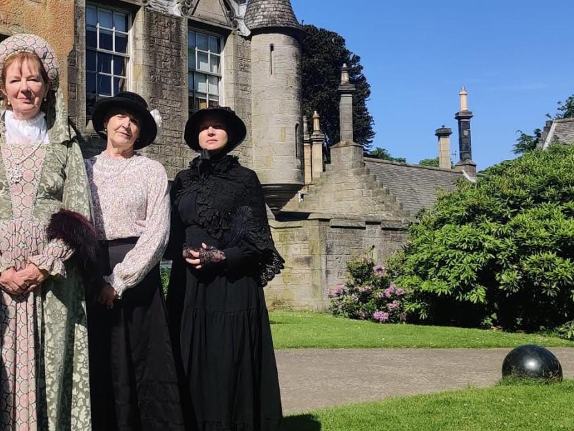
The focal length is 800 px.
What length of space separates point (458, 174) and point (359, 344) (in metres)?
25.6

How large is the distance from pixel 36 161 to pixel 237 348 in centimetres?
164

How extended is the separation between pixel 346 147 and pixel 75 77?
16067mm

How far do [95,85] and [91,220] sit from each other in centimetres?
1258

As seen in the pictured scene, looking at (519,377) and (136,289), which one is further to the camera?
(519,377)

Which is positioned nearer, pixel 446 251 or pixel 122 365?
pixel 122 365

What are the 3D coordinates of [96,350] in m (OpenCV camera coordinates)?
(-1.03, 0.73, 4.26)

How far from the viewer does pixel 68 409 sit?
3.80m

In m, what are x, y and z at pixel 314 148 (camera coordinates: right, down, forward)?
(1.26, -3.16, 37.86)

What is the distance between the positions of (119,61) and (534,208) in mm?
8625

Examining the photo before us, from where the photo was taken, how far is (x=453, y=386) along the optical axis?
820 cm

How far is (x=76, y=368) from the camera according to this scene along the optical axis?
383cm

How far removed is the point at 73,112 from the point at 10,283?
1163 cm

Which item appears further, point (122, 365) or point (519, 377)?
point (519, 377)

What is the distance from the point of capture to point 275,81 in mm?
18892

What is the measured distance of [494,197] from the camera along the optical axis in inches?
606

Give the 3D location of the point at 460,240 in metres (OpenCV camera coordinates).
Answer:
(3.16, 0.46, 14.94)

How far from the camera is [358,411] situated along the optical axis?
6.34 metres

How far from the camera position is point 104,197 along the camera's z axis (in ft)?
14.4

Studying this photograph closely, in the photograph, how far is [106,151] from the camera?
4677 millimetres

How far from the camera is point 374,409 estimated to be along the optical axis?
6440mm

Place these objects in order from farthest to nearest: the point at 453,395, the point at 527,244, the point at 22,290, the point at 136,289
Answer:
the point at 527,244
the point at 453,395
the point at 136,289
the point at 22,290

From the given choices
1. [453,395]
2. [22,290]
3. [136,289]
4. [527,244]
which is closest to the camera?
[22,290]
